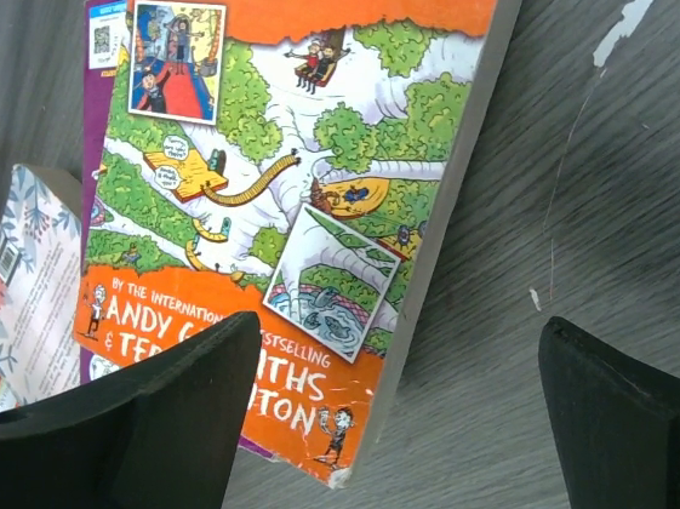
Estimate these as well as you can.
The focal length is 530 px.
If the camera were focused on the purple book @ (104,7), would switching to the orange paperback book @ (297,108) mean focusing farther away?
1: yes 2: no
2
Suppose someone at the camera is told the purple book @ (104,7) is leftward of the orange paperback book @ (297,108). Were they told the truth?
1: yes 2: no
1
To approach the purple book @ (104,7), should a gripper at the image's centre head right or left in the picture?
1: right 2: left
2
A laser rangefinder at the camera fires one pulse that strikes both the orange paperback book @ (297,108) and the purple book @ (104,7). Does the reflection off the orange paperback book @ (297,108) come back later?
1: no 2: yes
1
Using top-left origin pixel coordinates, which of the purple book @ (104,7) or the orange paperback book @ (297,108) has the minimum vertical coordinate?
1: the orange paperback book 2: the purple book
2
